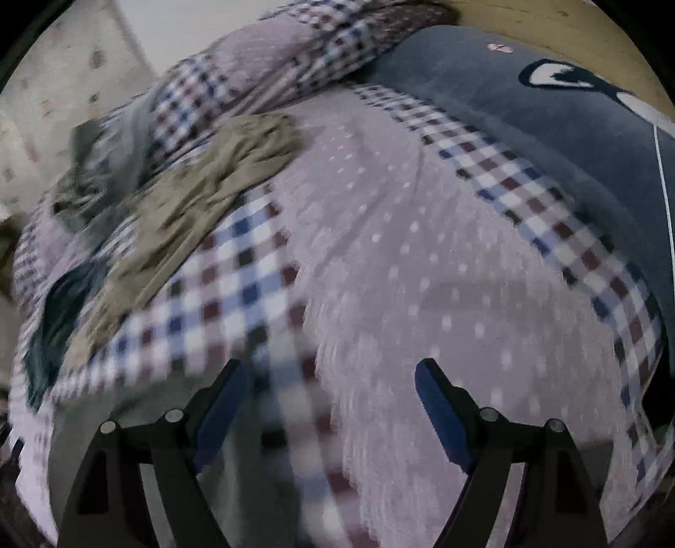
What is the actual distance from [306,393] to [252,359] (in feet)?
0.200

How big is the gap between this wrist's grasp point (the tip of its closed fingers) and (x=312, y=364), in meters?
0.079

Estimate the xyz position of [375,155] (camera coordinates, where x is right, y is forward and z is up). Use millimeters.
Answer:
(60, 327, 192)

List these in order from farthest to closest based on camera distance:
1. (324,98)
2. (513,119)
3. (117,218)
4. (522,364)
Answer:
1. (324,98)
2. (117,218)
3. (513,119)
4. (522,364)

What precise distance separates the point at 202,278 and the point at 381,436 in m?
0.252

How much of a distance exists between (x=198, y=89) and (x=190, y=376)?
2.019 feet

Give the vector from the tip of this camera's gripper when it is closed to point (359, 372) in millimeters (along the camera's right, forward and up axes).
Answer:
(19, 63, -26)

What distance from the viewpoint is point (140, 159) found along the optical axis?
433 millimetres

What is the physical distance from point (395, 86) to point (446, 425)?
0.699 m

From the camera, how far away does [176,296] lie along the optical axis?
0.272m

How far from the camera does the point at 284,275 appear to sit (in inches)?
10.00

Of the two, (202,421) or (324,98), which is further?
(324,98)

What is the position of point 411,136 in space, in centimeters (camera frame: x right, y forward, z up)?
(12.6, 34.6, 24.7)

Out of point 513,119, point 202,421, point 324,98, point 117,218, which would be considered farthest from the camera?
point 324,98

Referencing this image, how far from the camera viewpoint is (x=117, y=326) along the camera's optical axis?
26.0 centimetres

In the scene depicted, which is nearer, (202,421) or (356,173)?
(202,421)

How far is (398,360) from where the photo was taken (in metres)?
0.190

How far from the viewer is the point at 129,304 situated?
264mm

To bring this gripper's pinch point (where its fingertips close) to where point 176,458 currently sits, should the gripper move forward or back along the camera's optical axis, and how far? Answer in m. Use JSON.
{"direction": "back", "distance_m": 0.079}

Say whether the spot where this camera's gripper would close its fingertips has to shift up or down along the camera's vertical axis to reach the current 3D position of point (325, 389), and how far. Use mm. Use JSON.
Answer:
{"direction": "down", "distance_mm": 39}

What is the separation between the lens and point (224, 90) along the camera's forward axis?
16.69 inches

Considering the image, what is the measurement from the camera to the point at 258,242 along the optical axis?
0.285 m

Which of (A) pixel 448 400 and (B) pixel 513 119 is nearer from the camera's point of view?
(A) pixel 448 400

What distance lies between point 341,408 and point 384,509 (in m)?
0.085

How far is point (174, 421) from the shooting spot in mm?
64

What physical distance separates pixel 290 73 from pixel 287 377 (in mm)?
636

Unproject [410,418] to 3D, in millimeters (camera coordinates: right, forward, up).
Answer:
(53, 156, -86)
